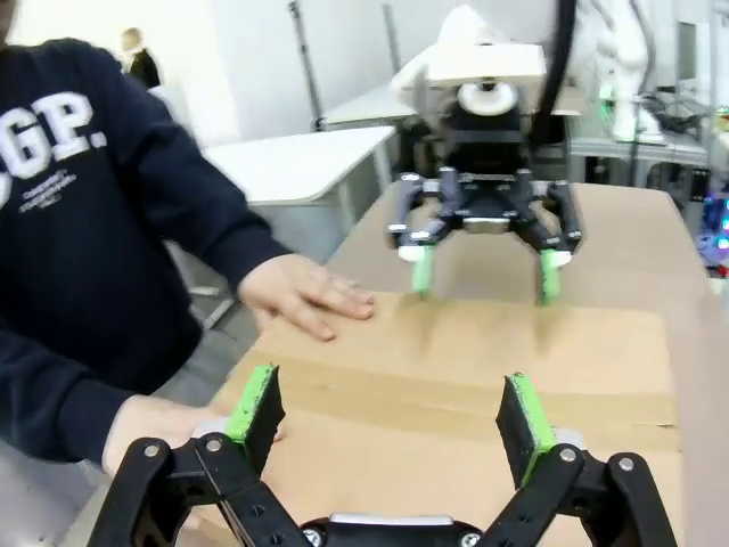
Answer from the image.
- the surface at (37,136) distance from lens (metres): 0.37
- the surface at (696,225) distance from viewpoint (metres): 1.37
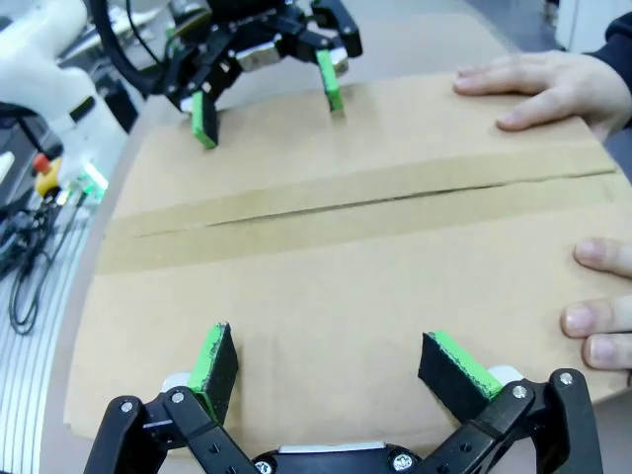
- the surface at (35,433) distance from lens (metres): 0.38
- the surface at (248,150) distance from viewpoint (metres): 0.23
